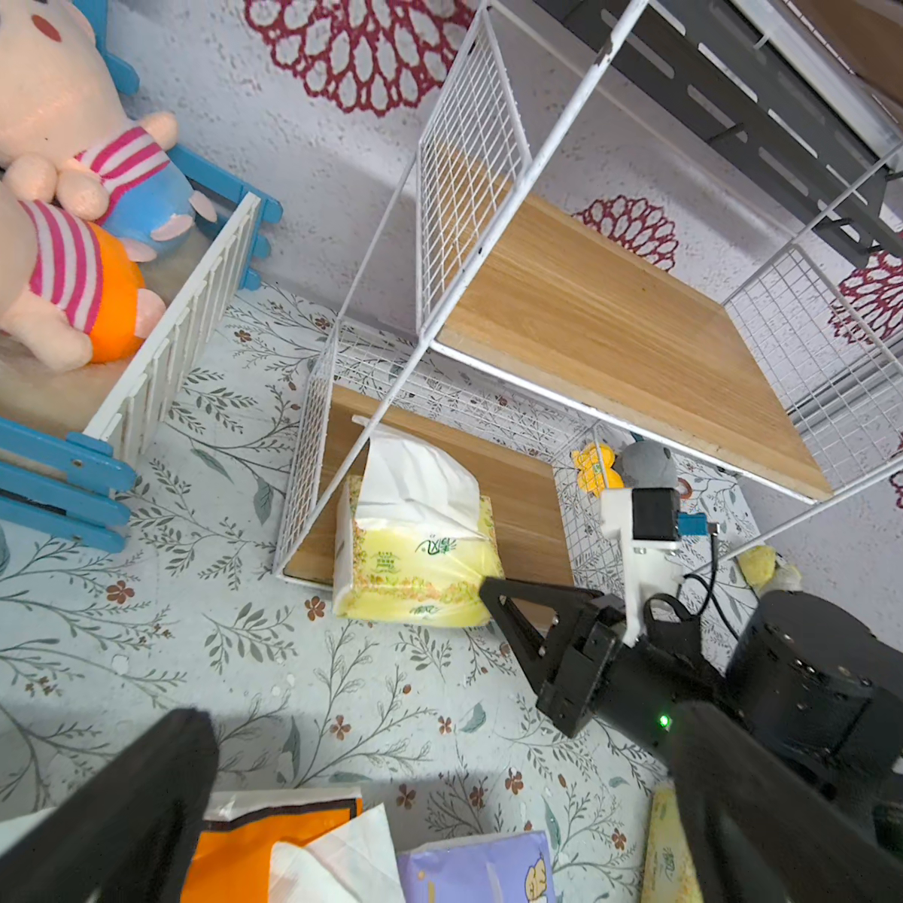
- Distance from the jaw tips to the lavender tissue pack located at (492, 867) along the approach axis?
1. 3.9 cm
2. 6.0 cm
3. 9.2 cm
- 3.
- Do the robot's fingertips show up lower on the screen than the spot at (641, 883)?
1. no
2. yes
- 1.
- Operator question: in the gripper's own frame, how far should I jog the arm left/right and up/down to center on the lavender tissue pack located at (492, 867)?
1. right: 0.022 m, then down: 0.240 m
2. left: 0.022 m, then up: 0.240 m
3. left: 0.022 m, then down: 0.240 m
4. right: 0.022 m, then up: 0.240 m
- 1.
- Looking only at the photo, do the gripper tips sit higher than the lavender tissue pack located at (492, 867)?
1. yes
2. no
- 1.
